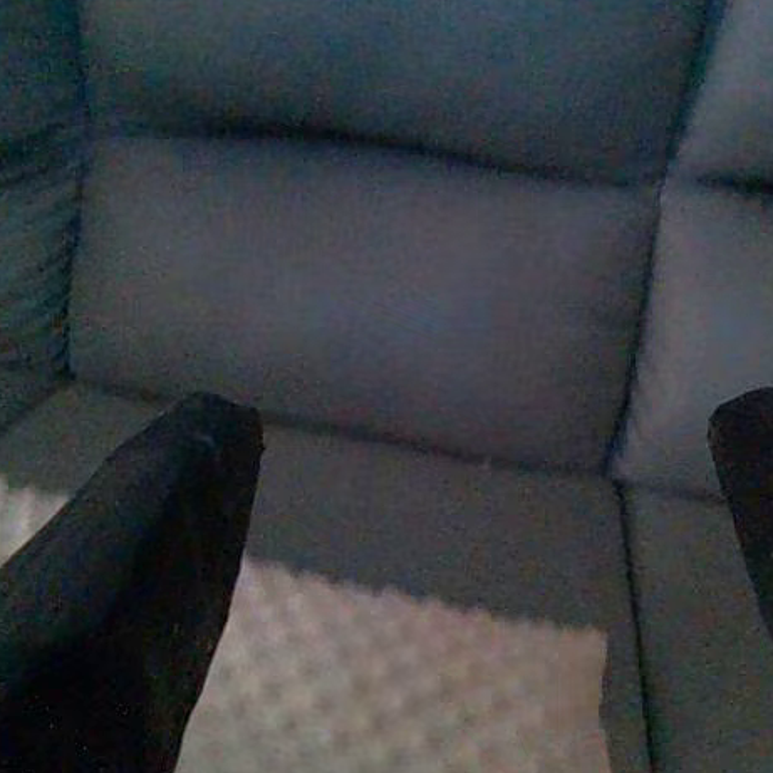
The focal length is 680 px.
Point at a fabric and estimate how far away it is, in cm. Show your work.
Position in the image: (446, 306)
Edges: (80, 250), (634, 334)
Span in the image = sqrt((634 - 80)^2 + (334 - 250)^2) = 560 px
Actual span ≈ 52.2 cm
Depth = focal length * actual span / span in the image = 680 * 52.2 / 560 = 63.4 cm
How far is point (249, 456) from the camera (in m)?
0.092
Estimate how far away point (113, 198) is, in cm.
62.5
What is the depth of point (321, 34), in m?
0.537
